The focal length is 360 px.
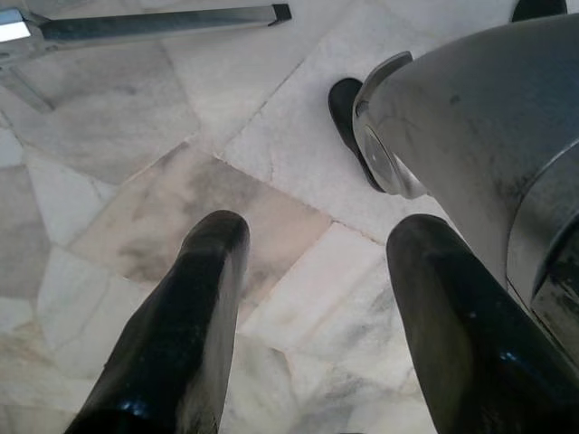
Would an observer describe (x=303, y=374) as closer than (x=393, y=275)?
No

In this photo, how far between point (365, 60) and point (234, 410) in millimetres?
727

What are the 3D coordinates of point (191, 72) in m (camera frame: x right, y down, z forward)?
(-0.153, -0.222, 0.555)

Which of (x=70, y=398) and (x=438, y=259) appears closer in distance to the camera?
(x=438, y=259)

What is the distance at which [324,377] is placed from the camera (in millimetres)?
731

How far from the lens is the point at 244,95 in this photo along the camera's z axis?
56.6cm

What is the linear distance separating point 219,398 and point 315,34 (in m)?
0.560

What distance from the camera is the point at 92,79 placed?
1.830ft

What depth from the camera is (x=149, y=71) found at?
55.4 cm

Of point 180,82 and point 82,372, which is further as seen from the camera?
point 82,372

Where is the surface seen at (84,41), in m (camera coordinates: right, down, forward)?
(-0.172, -0.147, 0.300)

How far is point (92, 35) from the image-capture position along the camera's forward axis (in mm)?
304

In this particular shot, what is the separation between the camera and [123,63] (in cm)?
55.0

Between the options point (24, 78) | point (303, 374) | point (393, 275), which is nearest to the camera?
point (393, 275)

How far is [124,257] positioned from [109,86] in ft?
0.961

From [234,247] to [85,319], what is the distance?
765 millimetres

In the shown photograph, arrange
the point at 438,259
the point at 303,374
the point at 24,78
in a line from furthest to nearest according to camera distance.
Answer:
the point at 303,374, the point at 24,78, the point at 438,259

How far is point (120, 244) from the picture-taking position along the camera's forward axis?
25.58 inches

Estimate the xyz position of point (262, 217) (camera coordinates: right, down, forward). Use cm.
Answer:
(-4.8, 0.0, 62.5)

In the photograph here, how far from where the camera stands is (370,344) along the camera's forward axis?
698 millimetres

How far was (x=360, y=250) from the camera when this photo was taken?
25.03 inches

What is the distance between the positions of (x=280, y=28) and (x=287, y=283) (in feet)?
1.375

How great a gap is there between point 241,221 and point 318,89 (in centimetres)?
50.7
